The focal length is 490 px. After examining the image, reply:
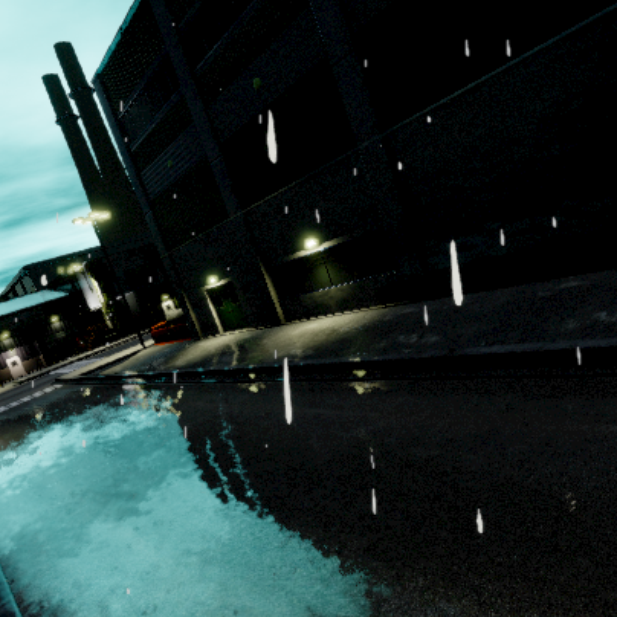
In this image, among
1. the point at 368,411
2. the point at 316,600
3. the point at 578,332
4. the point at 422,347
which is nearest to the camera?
the point at 316,600

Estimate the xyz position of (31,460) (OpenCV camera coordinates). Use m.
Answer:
(-7.67, 4.20, 13.28)

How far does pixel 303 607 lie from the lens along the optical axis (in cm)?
417

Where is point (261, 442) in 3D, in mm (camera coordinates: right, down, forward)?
(-815, 2331, 8452)

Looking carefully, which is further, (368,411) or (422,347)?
(422,347)

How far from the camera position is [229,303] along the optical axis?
24.6 metres

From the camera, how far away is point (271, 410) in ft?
33.2

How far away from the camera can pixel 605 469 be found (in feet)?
15.1

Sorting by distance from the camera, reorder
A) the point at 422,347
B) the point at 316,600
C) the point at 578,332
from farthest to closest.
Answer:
the point at 422,347 → the point at 578,332 → the point at 316,600

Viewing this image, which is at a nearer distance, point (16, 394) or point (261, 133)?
point (261, 133)

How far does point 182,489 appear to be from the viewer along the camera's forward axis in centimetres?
761

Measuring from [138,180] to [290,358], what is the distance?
645 inches

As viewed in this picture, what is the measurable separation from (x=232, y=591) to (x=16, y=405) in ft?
98.4

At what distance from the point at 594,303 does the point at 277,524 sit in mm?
7315

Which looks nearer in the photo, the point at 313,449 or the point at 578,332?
the point at 313,449

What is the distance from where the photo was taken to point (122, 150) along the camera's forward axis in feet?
87.0

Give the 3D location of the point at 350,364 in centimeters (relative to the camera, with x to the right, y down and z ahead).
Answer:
(91, 121, 1060)

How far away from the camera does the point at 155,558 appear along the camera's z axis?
19.1 ft

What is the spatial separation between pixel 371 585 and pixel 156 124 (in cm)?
2373

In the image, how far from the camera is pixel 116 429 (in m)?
13.3

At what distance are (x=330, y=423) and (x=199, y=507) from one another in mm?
2520

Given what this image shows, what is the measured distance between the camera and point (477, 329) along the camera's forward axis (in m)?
10.8

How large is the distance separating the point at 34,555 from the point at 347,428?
505 cm
